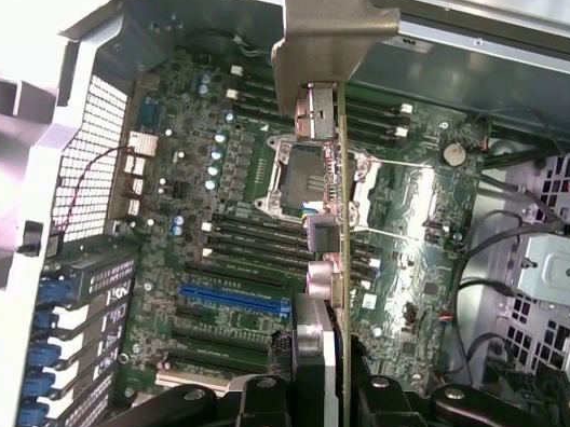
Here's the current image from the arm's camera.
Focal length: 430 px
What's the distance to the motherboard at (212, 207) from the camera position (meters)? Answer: approximately 0.378 m
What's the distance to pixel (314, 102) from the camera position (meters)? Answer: approximately 0.123 m
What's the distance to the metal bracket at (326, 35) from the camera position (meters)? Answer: approximately 0.099 m
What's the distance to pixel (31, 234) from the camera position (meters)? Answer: approximately 0.230 m
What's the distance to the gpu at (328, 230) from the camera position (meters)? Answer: approximately 0.134 m
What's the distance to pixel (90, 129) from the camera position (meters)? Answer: approximately 0.285 m
